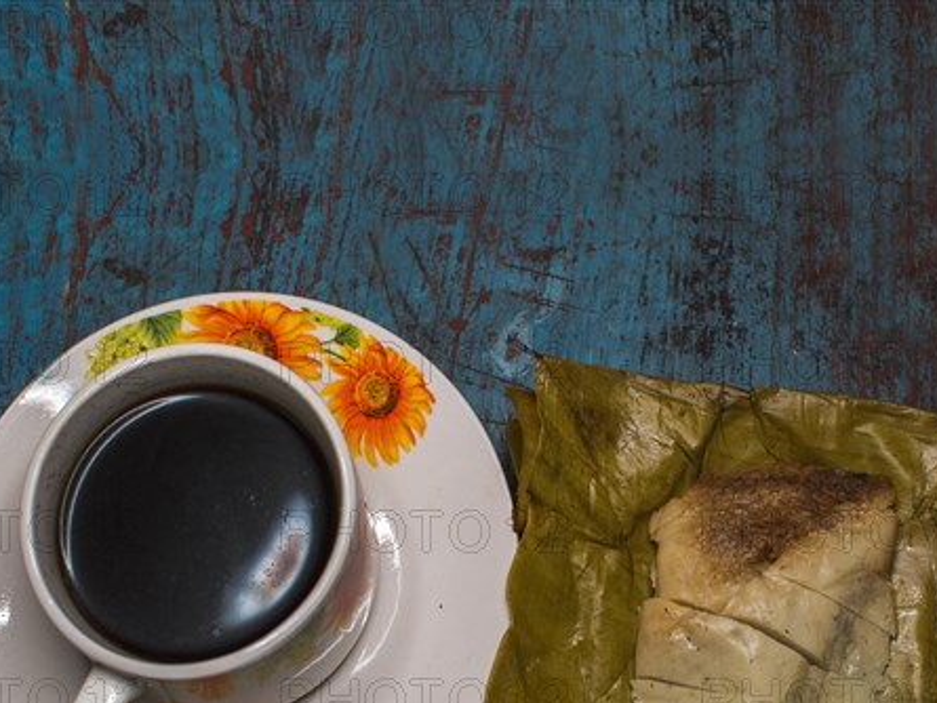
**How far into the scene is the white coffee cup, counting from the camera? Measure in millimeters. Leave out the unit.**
470

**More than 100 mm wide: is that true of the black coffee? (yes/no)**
No.

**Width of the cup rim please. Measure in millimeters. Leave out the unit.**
79

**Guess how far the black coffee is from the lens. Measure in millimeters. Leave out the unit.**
492

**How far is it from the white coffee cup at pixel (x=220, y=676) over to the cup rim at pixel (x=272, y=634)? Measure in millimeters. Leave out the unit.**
15

